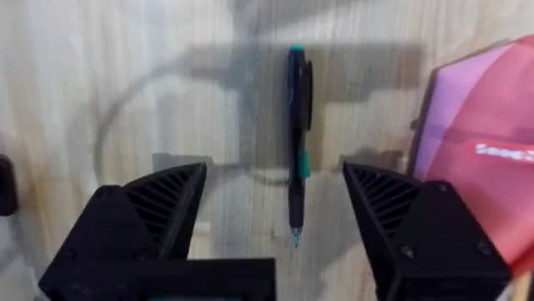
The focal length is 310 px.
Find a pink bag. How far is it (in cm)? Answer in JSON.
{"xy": [467, 117], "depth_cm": 17.0}
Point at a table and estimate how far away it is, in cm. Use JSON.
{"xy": [125, 99], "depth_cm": 21.3}
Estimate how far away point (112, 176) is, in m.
0.229
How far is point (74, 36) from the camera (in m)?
0.202
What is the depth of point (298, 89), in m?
0.198
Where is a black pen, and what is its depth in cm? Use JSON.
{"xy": [297, 143], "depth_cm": 21.1}
